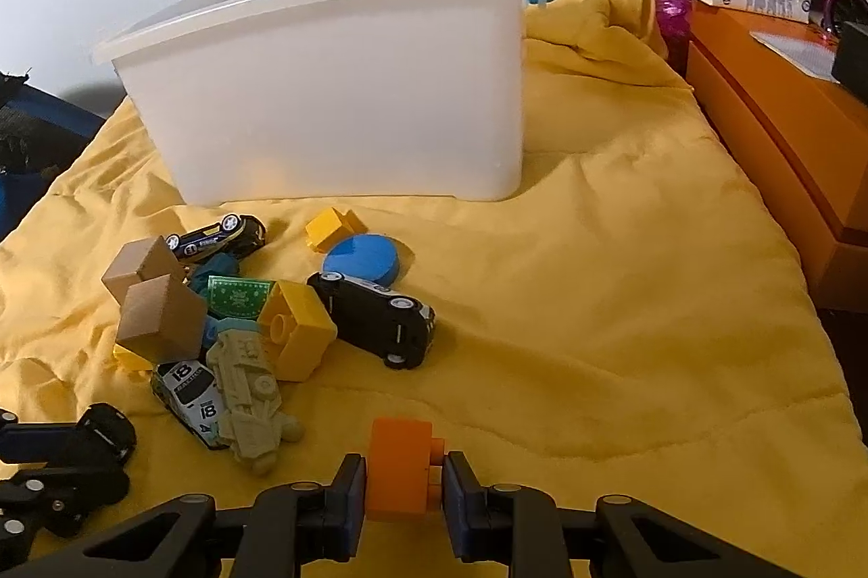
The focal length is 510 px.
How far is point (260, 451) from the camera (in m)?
0.183
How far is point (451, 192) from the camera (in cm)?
28.5
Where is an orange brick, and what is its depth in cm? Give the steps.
Location: (398, 469)
Edge pixels: (399, 520), (409, 418)
Apparent span = √((409 − 399)² + (520 − 418)²) = 102 px
Physical span ≈ 2.9 cm
Depth = focal length × physical span ÷ apparent span = 510 × 2.9 ÷ 102 = 14.5 cm
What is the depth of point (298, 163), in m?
0.288
